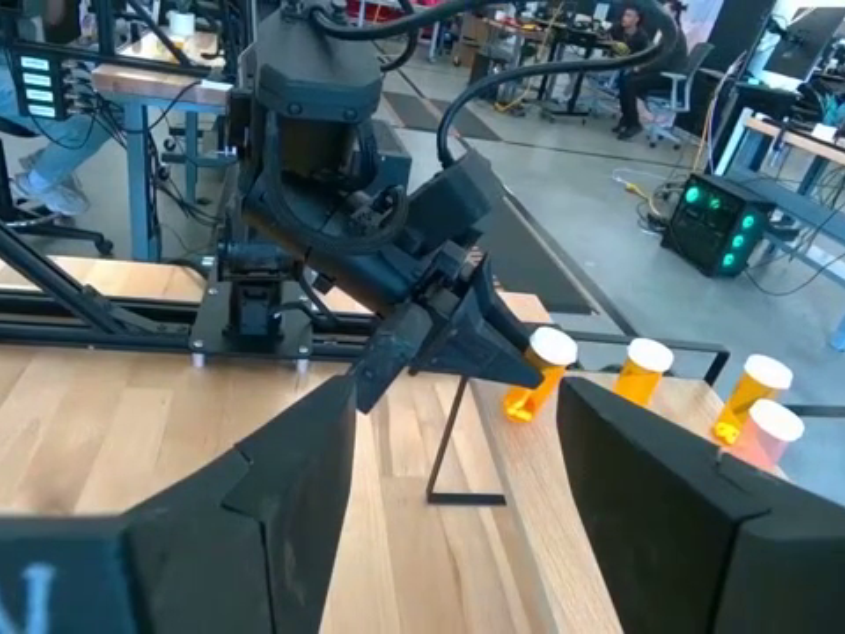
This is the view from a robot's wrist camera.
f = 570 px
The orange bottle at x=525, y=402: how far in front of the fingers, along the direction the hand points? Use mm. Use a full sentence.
For the fingertips to be even with the orange bottle at x=525, y=402, the arm must advance 220 millimetres.
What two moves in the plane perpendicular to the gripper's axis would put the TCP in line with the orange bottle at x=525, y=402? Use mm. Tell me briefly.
Go 65 millimetres right and 123 millimetres down.
